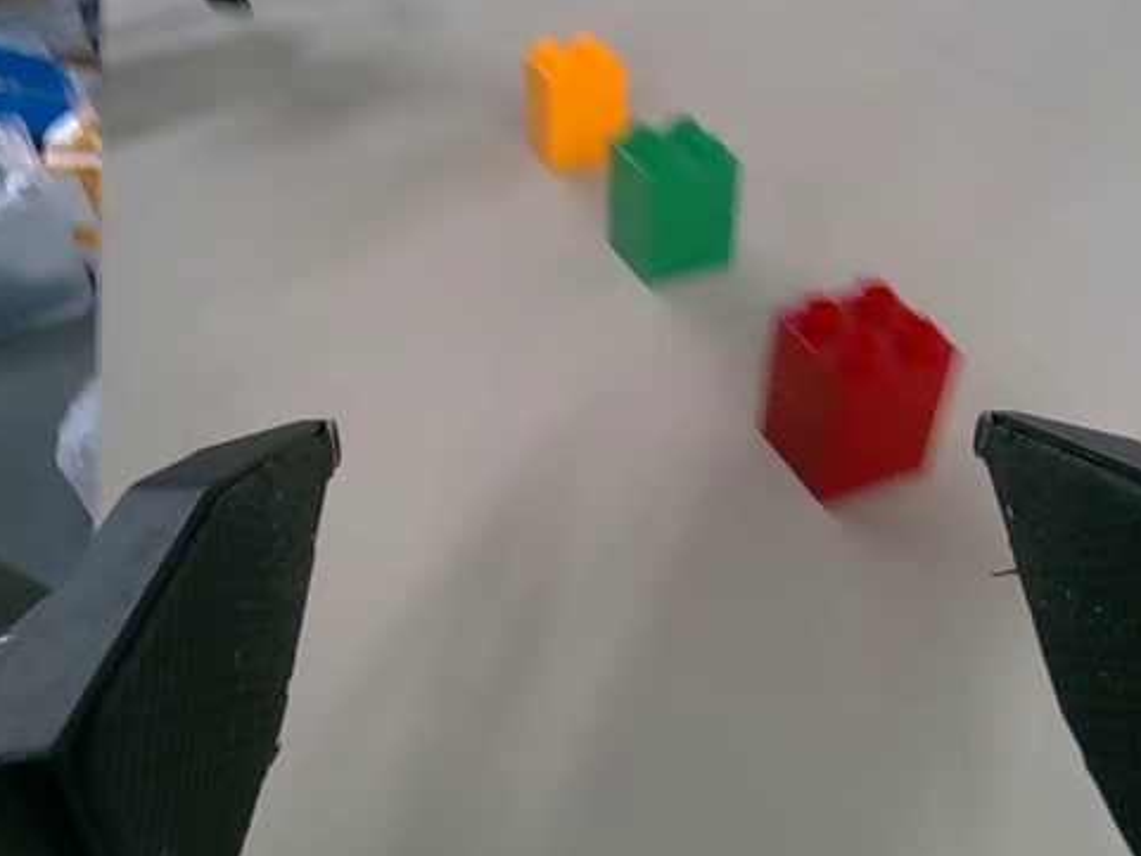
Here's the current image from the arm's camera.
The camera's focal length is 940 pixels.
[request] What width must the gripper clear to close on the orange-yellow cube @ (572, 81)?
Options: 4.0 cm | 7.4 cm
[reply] 4.0 cm
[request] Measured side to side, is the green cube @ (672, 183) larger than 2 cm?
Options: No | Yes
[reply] Yes
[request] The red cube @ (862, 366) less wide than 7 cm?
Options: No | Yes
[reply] Yes
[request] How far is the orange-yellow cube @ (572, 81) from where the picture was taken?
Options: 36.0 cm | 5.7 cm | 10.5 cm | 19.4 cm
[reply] 36.0 cm
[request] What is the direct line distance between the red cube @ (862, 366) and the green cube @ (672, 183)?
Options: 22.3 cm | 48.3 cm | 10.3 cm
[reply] 10.3 cm
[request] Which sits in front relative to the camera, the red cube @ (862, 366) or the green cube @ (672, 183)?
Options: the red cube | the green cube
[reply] the red cube
